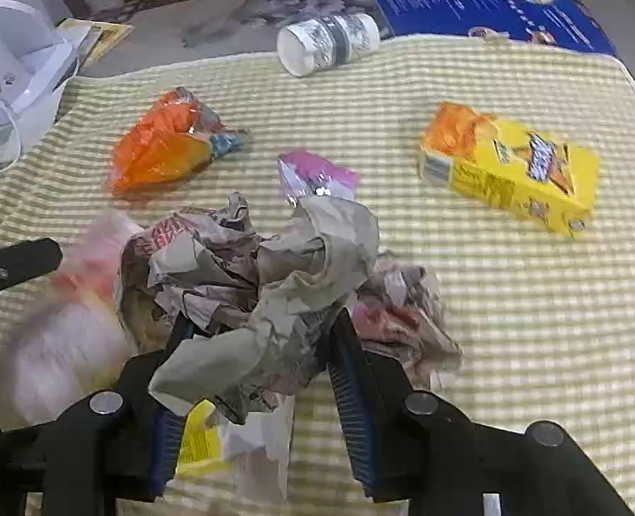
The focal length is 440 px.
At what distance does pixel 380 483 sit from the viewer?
0.070m

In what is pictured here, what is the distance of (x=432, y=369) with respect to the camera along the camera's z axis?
0.216m

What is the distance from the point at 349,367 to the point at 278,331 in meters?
0.020

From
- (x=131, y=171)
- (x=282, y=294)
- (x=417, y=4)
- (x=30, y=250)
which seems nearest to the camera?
(x=282, y=294)

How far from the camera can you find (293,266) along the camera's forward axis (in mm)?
113

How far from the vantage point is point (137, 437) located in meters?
0.074

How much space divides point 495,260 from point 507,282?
19 millimetres

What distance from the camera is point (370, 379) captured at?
3.73 inches

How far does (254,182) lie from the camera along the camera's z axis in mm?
342

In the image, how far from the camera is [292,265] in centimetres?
11.3

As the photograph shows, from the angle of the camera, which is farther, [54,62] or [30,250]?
[54,62]

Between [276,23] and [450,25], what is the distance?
0.210 m

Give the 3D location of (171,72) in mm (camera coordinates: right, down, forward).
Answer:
(-166, -213, 449)

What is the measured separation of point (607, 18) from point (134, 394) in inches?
97.95

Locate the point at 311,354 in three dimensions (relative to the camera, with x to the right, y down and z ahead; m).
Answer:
(-0.001, 0.027, 0.121)

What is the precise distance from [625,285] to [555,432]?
248 millimetres

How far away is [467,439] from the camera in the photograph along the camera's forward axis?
0.073 metres

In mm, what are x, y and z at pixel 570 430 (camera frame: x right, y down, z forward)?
(155, 106, 216)

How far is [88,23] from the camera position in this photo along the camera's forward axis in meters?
0.563

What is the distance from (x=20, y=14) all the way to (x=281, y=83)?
0.350 meters

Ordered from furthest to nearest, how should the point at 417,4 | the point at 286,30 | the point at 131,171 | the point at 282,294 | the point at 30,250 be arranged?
the point at 417,4, the point at 286,30, the point at 131,171, the point at 30,250, the point at 282,294

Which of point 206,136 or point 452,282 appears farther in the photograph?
point 206,136

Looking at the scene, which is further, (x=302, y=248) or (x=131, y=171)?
(x=131, y=171)
